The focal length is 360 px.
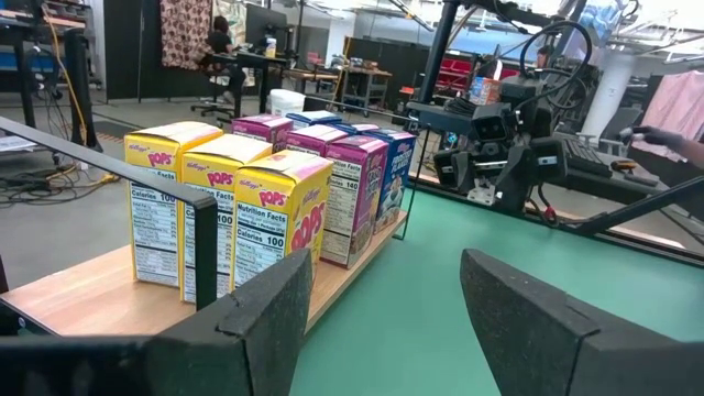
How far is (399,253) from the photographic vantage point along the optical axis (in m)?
0.504

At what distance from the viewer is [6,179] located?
228.4cm

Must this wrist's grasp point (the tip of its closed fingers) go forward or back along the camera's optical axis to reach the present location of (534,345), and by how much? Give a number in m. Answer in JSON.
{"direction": "back", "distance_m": 0.039}

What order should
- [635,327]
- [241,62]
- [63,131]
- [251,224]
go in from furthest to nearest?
1. [241,62]
2. [63,131]
3. [251,224]
4. [635,327]

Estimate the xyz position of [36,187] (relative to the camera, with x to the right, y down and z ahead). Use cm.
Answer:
(-206.4, -9.5, 228.3)

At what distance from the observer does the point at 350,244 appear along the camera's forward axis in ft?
1.176

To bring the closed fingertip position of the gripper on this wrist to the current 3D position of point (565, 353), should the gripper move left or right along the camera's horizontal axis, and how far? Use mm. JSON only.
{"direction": "right", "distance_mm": 27}

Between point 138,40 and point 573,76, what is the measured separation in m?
5.076

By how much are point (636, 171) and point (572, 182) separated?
27.7 centimetres

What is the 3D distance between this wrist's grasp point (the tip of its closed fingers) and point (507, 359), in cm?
4.2

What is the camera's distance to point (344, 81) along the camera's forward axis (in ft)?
14.912

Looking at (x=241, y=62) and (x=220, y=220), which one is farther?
(x=241, y=62)

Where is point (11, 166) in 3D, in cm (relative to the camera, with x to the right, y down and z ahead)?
(-242.4, -25.1, 248.7)

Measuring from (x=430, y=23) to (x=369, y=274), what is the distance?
442.7cm

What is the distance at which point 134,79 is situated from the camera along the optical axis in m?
4.419

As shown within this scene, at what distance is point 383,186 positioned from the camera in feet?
1.320

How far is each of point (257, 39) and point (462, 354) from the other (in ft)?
15.501

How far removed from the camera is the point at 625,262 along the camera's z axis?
595 millimetres

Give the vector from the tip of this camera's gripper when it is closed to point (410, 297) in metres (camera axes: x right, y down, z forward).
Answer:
(0.054, 0.091, 0.301)

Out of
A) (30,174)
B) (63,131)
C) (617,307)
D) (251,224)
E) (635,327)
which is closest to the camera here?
(635,327)

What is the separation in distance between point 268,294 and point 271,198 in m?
0.170

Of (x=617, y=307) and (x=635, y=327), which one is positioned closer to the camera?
(x=635, y=327)

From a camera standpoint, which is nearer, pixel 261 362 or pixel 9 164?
pixel 261 362

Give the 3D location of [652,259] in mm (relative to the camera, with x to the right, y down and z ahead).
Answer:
(526, 100, 622)

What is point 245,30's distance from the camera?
4.259m

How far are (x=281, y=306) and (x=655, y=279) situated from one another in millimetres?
688

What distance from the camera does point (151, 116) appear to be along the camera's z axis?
401.3 cm
